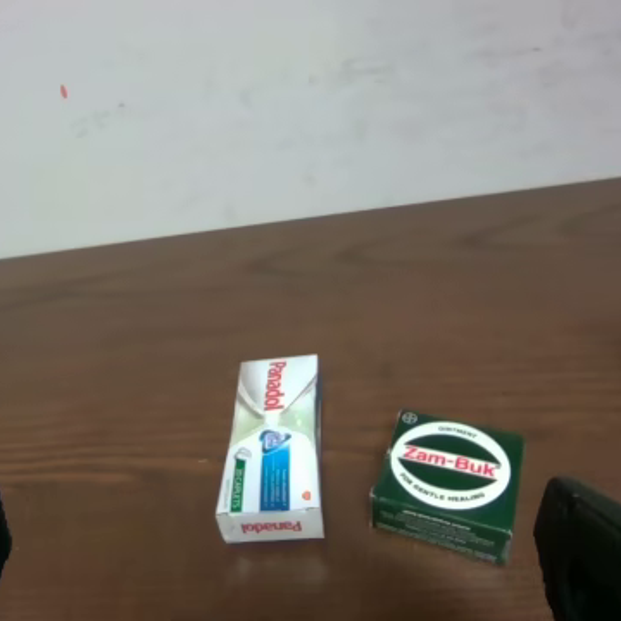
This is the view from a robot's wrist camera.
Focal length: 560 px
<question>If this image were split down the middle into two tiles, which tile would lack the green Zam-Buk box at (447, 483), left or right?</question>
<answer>left</answer>
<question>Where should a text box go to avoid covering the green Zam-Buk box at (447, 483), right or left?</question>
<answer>left</answer>
